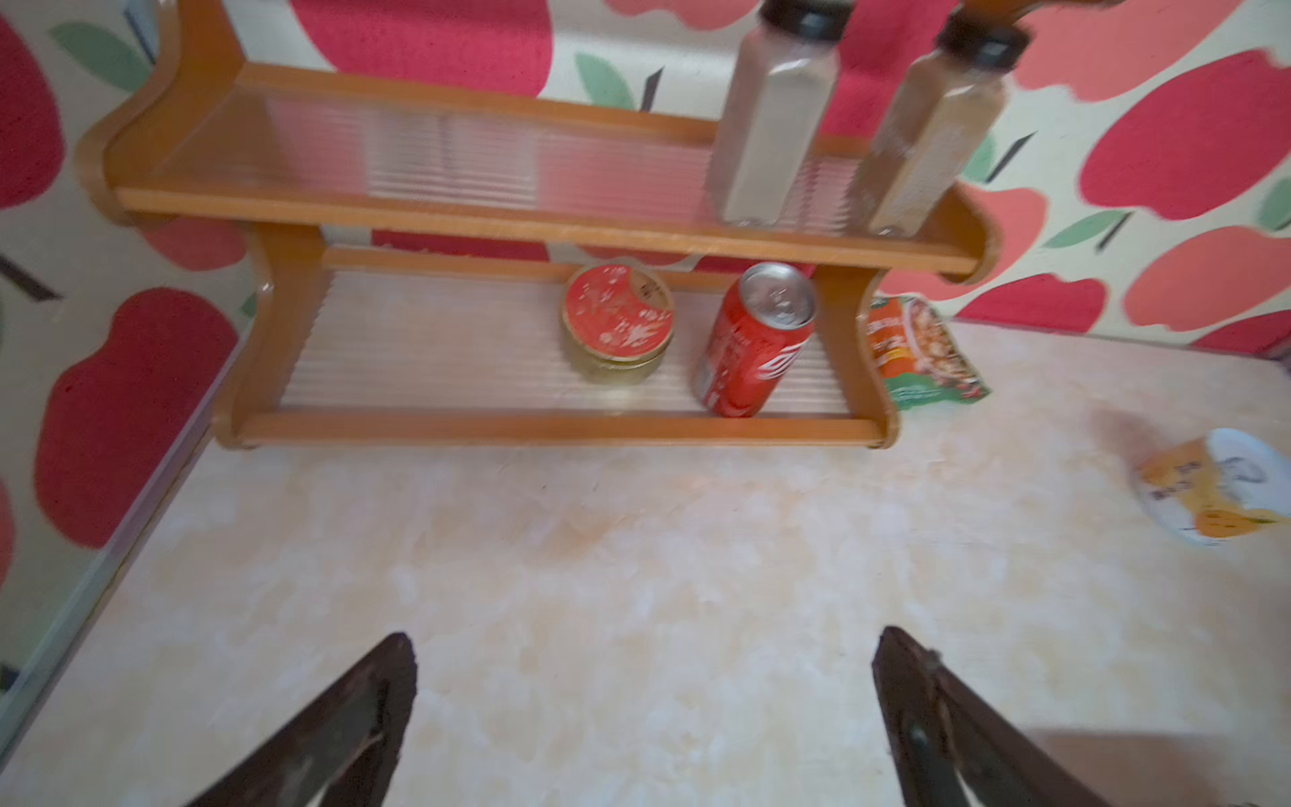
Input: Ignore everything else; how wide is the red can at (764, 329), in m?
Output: 0.059
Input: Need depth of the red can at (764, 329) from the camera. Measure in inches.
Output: 11.4
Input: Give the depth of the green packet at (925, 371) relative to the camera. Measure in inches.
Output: 16.4
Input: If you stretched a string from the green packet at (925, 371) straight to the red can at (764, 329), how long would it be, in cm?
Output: 22.6
